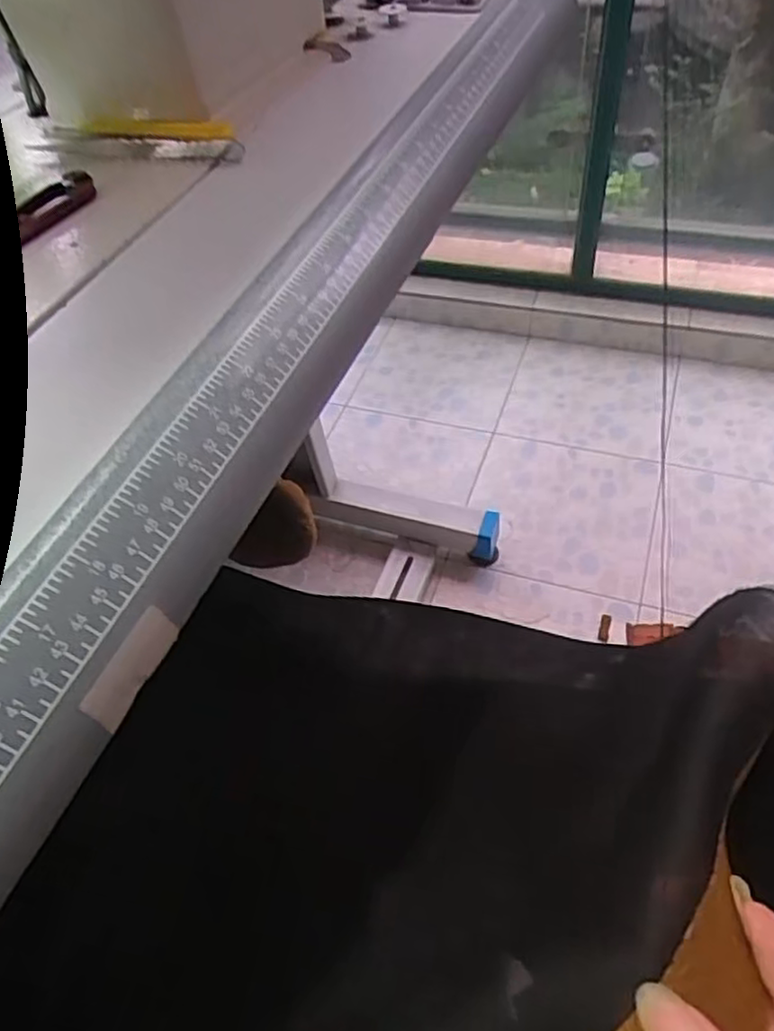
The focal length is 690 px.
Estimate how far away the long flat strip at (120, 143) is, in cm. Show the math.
Edge pixels: (25, 139), (244, 149)
Actual span ≈ 13.0 cm
Span in the image = √((244 − 25)² + (149 − 139)²) = 219 px
Distance from the camera = focal length × actual span ÷ span in the image = 690 × 13.0 ÷ 219 = 41.0 cm
